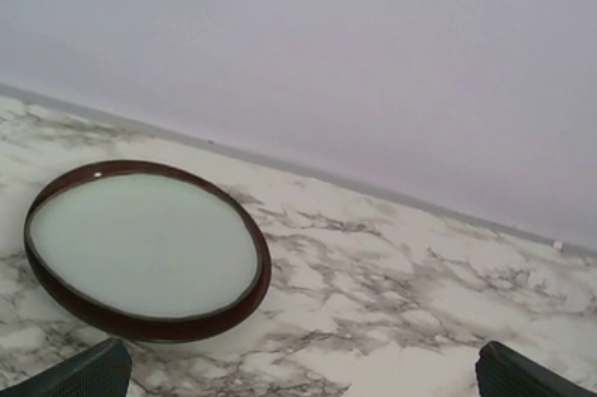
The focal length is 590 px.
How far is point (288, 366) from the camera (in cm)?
49.7
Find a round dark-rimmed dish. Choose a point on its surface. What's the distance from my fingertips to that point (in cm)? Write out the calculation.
Where the fingertips would meet: pixel (285, 349), depth ~ 15.0 cm
Round dark-rimmed dish: pixel (146, 247), depth ~ 49.2 cm
Forward = object depth - fingertip depth = 49.2 - 15.0 = 34.2 cm
Right of the fingertips ~ -13.1 cm
Down from the fingertips ~ -4.4 cm
Straight-line distance = sqrt(forward**2 + right**2 + down**2) = sqrt(34.2**2 + (-13.1)**2 + (-4.4)**2) = 36.9 cm
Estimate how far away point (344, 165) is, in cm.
73.1
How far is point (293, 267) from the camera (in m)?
0.58
